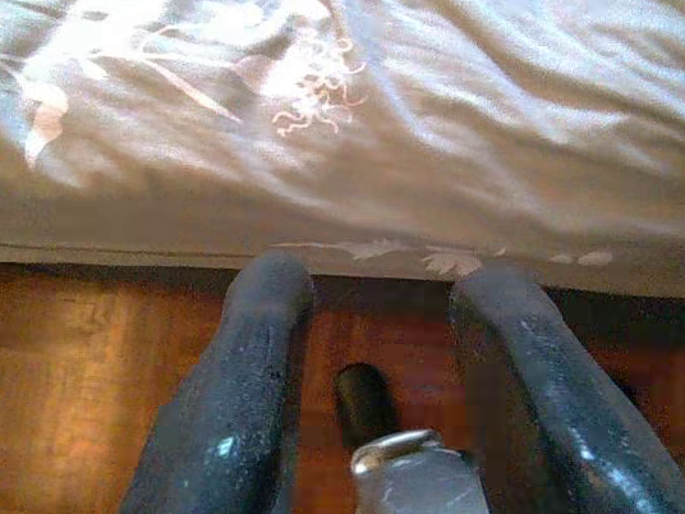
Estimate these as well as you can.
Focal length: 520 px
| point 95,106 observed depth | 26.7 centimetres |
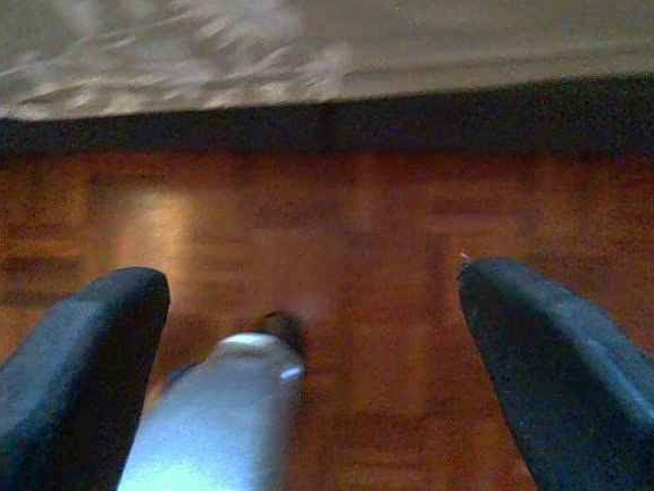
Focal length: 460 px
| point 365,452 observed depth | 65.3 centimetres |
